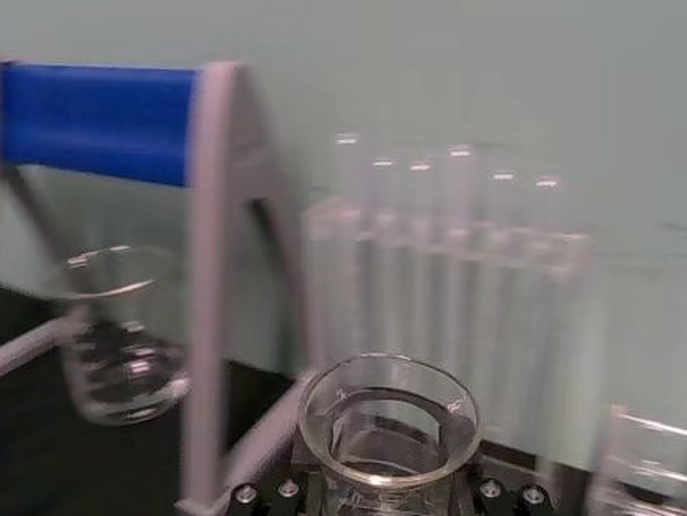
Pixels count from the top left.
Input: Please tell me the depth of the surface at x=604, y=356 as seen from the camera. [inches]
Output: around 15.2 inches
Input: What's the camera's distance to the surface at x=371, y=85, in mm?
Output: around 399 millimetres
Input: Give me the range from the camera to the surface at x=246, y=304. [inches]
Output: around 21.2 inches
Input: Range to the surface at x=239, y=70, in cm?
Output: around 34.6 centimetres
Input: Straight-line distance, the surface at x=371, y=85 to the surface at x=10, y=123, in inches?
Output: around 10.2 inches
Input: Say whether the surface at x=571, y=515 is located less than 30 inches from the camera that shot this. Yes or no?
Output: yes
